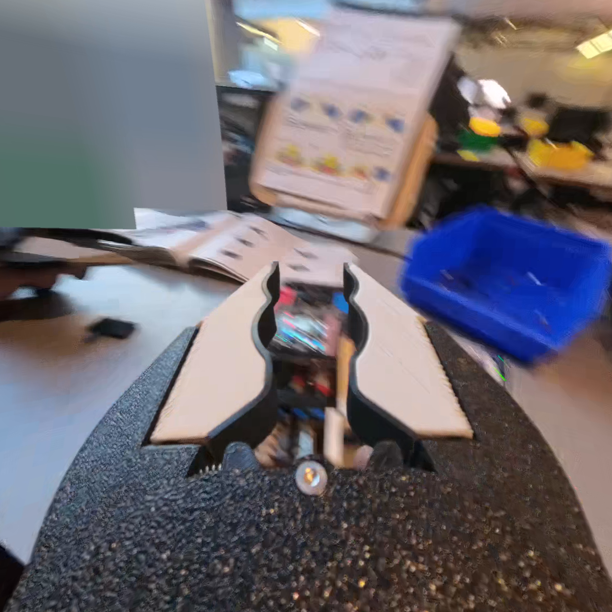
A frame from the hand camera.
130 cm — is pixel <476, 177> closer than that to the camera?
no
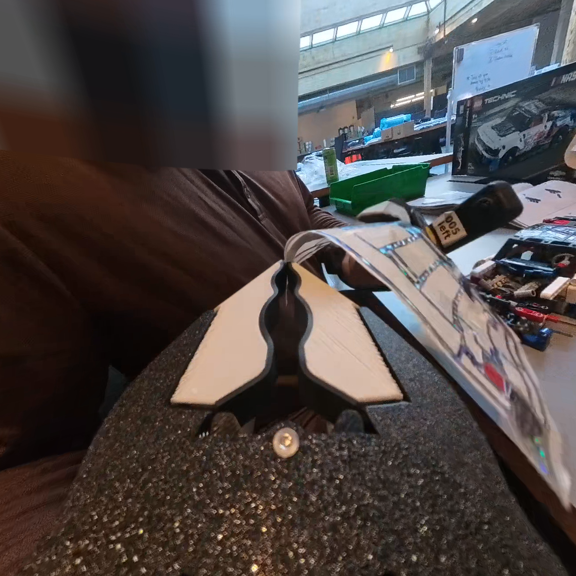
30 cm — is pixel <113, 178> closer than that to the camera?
yes
